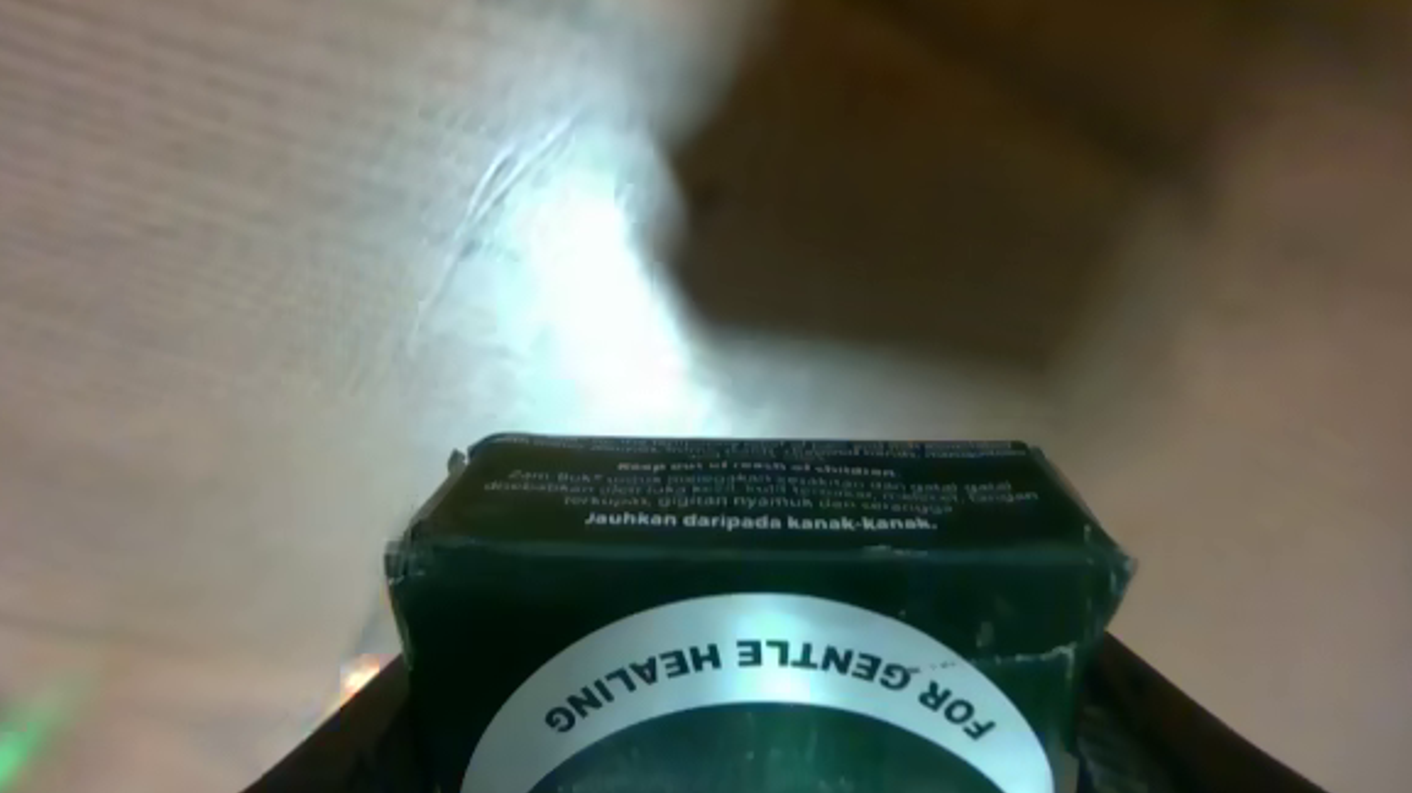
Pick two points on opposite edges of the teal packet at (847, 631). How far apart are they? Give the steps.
Real size ≈ 5.9 cm
Edges: (400, 631), (1102, 631)
Size in pixels = 1102 - 400 = 702 px
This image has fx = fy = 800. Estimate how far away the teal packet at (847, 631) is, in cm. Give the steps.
Depth = focal length * real size / size in pixels = 800 * 5.9 / 702 = 6.7 cm
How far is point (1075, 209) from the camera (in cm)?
10.8
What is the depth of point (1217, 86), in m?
0.10
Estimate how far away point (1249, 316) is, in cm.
11.4
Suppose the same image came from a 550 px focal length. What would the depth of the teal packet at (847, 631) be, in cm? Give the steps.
Depth = focal length * real size / size in pixels = 550 * 5.9 / 702 = 4.6 cm
